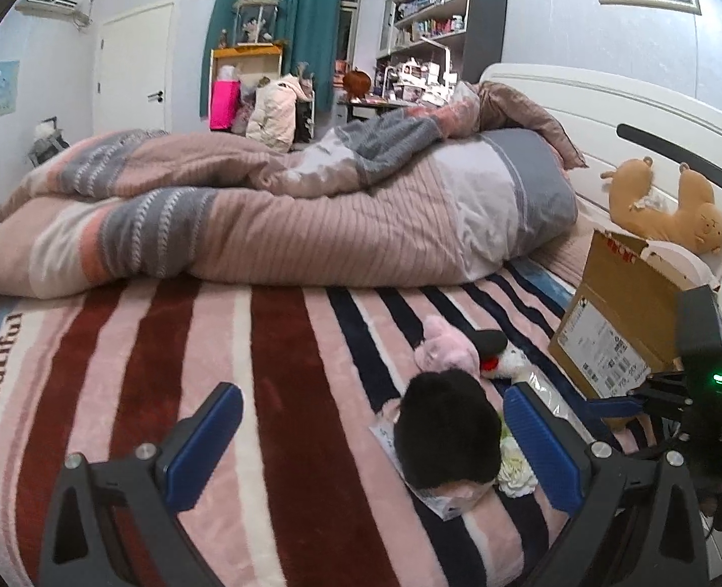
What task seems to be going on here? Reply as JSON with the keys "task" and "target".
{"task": "picking up items from a bed", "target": "the pile of small soft items between the gripper jaws and near the right jaw"}
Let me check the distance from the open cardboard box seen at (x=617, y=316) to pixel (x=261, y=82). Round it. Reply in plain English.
Taking depth into account, the open cardboard box seen at (x=617, y=316) and pixel (x=261, y=82) are 2.91 meters apart.
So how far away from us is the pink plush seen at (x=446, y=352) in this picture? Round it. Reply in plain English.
Relative to the camera, the pink plush seen at (x=446, y=352) sits at a depth of 0.27 meters.
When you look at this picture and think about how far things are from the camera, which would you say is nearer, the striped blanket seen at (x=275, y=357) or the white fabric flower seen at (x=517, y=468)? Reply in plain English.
Checking the striped blanket seen at (x=275, y=357) against the white fabric flower seen at (x=517, y=468), the one with less depth is the white fabric flower.
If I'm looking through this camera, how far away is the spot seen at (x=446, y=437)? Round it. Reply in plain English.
From the viewpoint of this photo, the spot seen at (x=446, y=437) is 0.19 meters away.
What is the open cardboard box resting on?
The open cardboard box is resting on the bed.
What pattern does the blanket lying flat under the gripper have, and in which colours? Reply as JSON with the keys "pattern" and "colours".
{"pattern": "stripes", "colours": ["dark red-brown", "pink", "cream", "navy"]}
